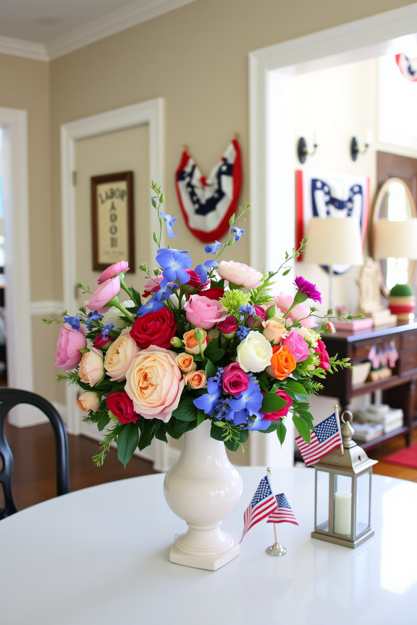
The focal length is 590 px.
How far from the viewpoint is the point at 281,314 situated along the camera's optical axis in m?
1.07

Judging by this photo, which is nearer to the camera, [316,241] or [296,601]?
[296,601]

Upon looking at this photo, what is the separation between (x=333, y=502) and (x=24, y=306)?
3673mm

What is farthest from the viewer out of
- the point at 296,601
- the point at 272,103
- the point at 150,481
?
the point at 272,103

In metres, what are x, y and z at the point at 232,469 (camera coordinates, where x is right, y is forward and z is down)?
(0.05, 1.14, 0.30)

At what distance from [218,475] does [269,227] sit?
1973 mm

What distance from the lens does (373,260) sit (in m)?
4.17

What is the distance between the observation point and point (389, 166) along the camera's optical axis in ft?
14.1

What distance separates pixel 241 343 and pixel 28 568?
61cm

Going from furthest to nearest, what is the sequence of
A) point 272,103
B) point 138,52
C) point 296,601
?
point 138,52 → point 272,103 → point 296,601

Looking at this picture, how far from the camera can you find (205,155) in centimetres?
322

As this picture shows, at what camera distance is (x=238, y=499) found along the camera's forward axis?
1115mm

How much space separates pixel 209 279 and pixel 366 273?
3012mm

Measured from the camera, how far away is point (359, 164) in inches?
157

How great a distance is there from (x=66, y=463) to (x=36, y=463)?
234cm

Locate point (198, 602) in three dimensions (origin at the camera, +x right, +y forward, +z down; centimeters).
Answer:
(-2, 99, 49)

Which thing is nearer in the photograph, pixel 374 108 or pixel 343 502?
pixel 343 502

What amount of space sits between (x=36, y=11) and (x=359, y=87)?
2.13m

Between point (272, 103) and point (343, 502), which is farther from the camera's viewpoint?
point (272, 103)

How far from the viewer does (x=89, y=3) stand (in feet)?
11.5

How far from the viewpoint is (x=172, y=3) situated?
3.30 metres

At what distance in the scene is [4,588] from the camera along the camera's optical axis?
1040 millimetres

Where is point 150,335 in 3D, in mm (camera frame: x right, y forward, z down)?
(-96, 982, 39)
